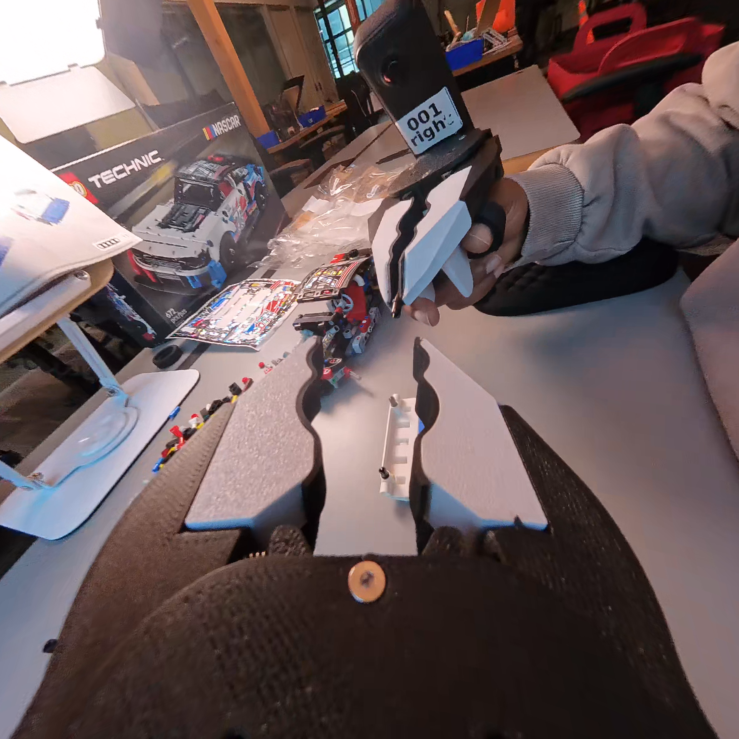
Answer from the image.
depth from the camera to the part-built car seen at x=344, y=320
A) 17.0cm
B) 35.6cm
B
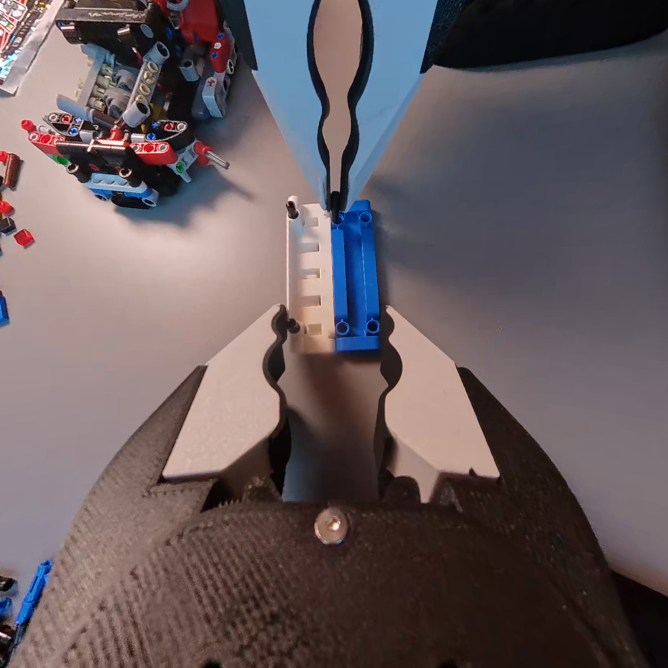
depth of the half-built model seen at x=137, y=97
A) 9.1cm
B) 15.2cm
B
